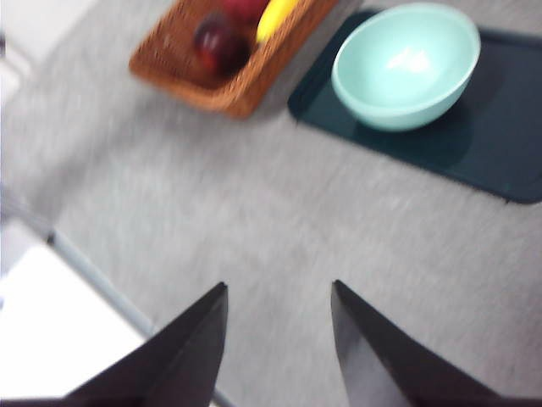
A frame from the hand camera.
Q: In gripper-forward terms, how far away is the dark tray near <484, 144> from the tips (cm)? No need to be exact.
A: 22 centimeters.
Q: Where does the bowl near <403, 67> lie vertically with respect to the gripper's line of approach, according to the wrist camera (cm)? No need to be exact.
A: Up 6 centimeters.
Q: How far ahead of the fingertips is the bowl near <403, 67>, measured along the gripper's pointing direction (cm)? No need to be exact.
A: 31 centimeters.
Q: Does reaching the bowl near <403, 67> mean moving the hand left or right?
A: Right.
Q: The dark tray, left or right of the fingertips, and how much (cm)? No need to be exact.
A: Right 18 centimeters.
